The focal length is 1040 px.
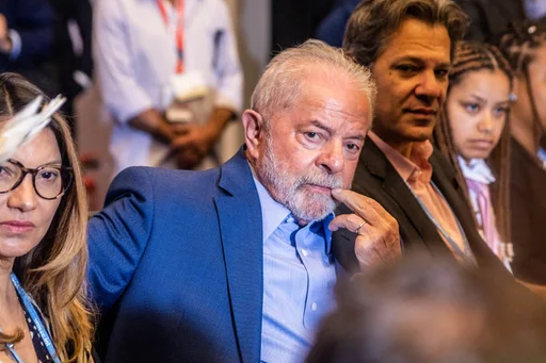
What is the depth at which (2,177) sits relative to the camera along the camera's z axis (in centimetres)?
199

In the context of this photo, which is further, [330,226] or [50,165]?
[330,226]

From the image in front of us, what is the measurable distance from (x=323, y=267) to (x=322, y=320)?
4.49 feet

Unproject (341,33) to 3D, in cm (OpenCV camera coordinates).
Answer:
(26, -56, 392)

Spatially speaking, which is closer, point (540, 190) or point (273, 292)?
point (273, 292)

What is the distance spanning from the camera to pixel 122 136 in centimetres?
487

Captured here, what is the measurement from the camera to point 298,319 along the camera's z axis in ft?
8.31

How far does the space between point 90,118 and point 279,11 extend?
120cm

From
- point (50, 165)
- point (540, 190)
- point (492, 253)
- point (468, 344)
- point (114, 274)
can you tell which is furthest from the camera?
point (540, 190)

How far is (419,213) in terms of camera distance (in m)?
2.91

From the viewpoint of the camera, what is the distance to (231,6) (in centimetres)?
595

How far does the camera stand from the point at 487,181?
143 inches

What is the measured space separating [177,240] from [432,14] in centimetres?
112

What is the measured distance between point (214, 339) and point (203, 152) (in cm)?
251

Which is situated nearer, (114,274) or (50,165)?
(50,165)

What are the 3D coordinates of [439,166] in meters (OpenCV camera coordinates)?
(0.52, -0.05, 3.26)

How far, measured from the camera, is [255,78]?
6.03 m

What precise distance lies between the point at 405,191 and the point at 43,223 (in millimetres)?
1204

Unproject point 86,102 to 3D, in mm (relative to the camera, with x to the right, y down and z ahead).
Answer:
(-962, -408, 5430)

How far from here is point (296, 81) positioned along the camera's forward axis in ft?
8.50

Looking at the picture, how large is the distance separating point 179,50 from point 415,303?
12.9 ft

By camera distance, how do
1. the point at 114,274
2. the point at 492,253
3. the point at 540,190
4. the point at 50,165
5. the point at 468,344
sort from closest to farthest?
the point at 468,344 < the point at 50,165 < the point at 114,274 < the point at 492,253 < the point at 540,190

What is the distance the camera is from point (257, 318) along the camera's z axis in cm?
246
